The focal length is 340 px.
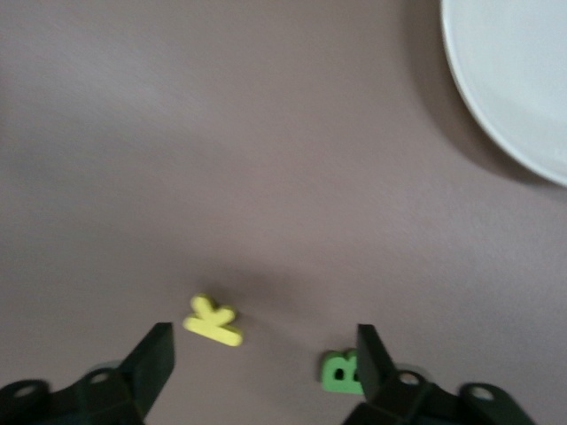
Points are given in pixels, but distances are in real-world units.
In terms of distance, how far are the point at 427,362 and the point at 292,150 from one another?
0.511 feet

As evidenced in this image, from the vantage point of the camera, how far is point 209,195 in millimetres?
206

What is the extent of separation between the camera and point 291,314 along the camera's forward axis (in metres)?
0.211

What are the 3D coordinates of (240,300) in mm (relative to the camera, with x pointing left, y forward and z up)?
(28, 211, -52)

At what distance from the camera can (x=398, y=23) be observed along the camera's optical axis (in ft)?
0.648

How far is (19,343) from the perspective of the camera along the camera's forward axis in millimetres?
214

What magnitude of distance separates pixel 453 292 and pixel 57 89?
26.8cm

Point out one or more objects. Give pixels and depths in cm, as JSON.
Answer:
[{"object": "green letter", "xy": [339, 372], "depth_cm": 21.0}]

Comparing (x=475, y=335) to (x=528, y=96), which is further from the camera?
(x=475, y=335)

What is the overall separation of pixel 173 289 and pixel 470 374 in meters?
0.193

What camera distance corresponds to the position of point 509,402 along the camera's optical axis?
0.313ft

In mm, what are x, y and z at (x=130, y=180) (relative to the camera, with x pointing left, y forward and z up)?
(94, 205, 22)

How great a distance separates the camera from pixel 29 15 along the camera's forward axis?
19.9 centimetres

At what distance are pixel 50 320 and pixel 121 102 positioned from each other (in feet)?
0.466

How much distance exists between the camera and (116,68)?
0.658 feet

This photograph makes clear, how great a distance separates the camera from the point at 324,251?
20.8 cm
